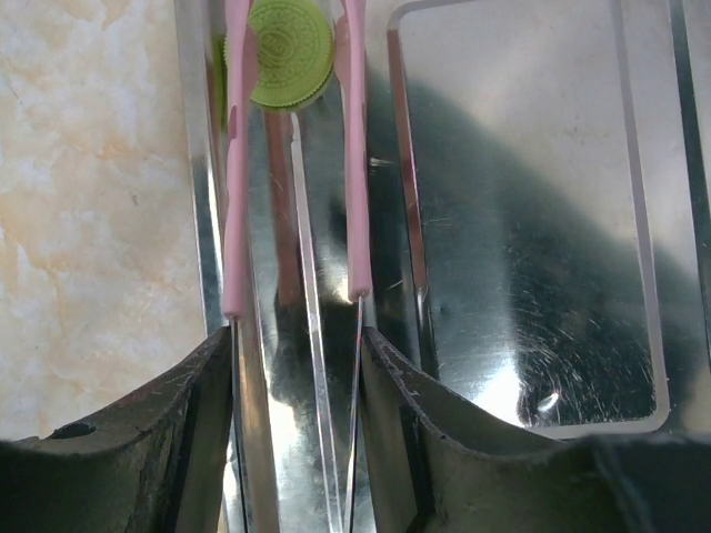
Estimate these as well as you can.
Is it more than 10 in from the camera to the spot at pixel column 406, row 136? no
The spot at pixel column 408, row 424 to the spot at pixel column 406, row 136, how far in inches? around 5.5 in
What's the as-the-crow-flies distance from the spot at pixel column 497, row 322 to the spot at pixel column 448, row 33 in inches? around 4.6 in
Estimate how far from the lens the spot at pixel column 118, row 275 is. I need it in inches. around 7.9 in
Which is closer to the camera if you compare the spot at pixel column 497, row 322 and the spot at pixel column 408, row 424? the spot at pixel column 408, row 424
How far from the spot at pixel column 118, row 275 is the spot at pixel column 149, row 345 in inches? around 1.3 in
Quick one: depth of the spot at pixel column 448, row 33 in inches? around 7.7 in
